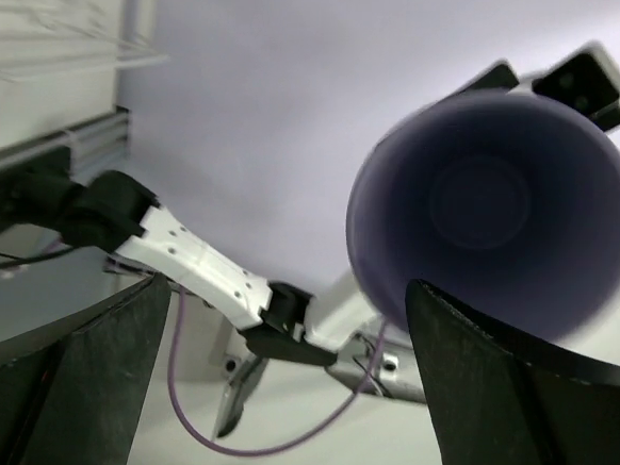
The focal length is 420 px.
Guess how far point (353,284) is from the lens. [m]

0.498

distance camera point (63,391)
[m]

0.084

I need to know which is nearer the camera, point (264,439) or point (298,271).

point (298,271)

Estimate depth: point (225,220). [m]

0.817

How far is point (522,368) from where the picture was taken? [m]

0.072

How far does point (97,299) lie from the point of view of this shot? [m]

0.827

Next, the distance between point (353,284) and point (63,391). [m]

0.428

